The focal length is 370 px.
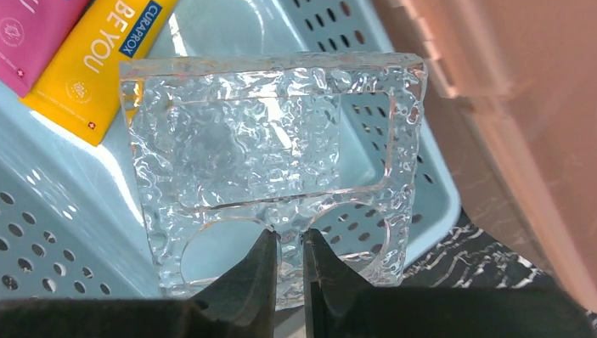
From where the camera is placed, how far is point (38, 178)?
0.704 feet

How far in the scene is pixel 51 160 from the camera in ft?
0.70

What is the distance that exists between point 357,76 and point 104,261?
205 mm

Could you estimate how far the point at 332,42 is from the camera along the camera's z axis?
0.686 ft

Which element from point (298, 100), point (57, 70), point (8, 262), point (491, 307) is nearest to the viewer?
point (491, 307)

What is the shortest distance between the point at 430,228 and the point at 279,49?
0.467ft

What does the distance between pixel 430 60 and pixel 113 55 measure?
6.22 inches

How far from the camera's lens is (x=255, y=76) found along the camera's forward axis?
114 millimetres

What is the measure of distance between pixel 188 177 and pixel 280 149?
0.03 metres

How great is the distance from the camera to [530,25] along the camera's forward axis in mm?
125

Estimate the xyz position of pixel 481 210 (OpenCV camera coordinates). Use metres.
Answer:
(0.131, 0.029, 0.261)

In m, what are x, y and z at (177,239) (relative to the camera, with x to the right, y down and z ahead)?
(-0.041, 0.024, 0.125)

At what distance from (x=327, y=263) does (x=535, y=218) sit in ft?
0.47

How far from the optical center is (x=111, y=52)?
194 mm

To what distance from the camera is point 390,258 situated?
0.494ft

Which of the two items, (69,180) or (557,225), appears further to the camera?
(69,180)

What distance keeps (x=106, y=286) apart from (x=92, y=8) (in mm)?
159

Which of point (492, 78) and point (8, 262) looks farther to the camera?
point (8, 262)

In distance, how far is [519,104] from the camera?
0.15 m

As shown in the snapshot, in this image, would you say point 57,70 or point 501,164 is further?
point 57,70

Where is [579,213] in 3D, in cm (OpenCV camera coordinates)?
(13.0, 2.1, 16.9)

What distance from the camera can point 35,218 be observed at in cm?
20.3

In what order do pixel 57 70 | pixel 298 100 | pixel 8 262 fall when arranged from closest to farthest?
pixel 298 100
pixel 8 262
pixel 57 70
